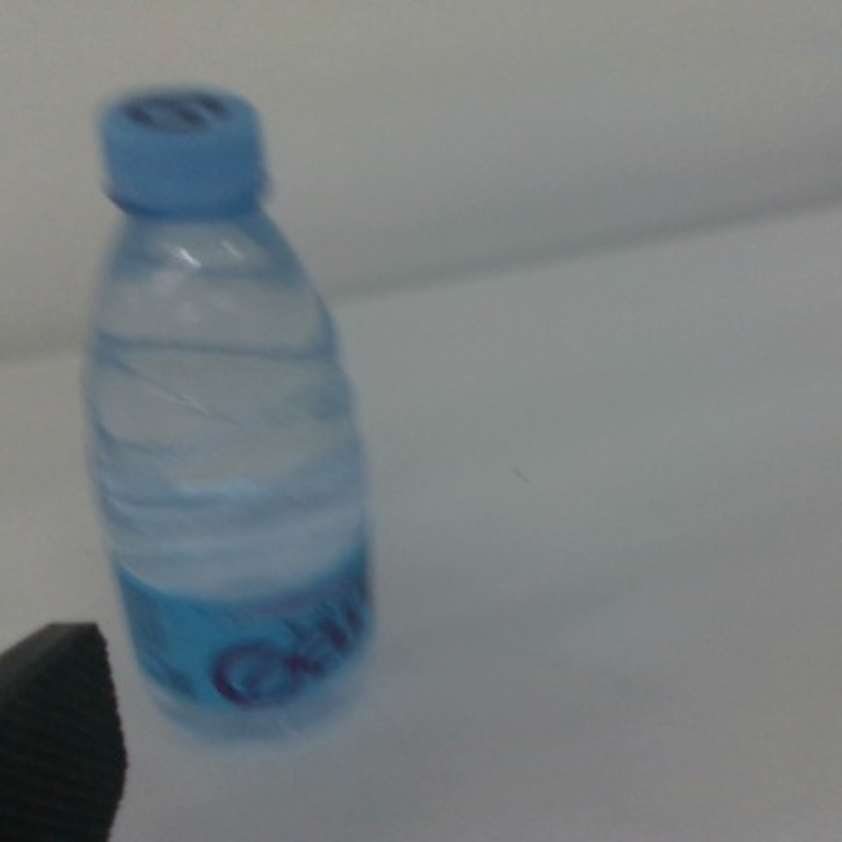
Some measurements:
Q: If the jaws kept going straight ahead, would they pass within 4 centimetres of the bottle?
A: no
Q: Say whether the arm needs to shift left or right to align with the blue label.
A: left
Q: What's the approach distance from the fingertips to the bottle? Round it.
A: 12 centimetres
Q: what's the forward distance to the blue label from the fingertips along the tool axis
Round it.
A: 13 centimetres
